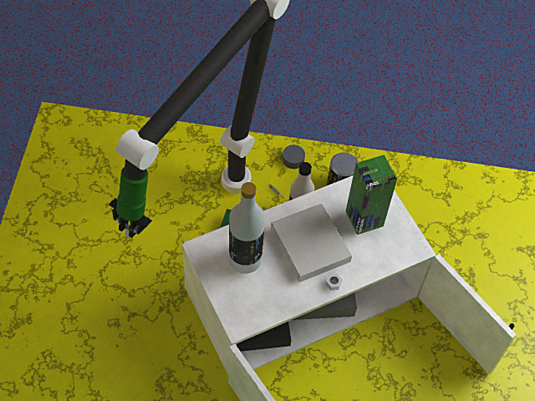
**Question:** What's the camera depth reading for the nut located at (335, 278), in m? Just the number.
**Answer:** 2.18

**Question:** Estimate the camera's range to the box located at (310, 242). Give it in m. Just the number.
**Answer:** 2.20

**Question:** For the bottle located at (247, 232) and the surface at (335, 177), whose distance to the camera is larger?
**Answer:** surface at (335, 177)

**Question:** How far apart are the nut located at (335, 278) and the bottle located at (247, 232) in real space, point to point, in m? Just the number.
**Answer:** 0.27

**Question:** How far away does the surface at (143, 195) sit from the point where this was shot, in m? Just the number.
**Answer:** 2.05

**Question:** Of the surface at (115, 166) and the surface at (227, 355), which sits deeper in the scene?
**Answer:** surface at (115, 166)

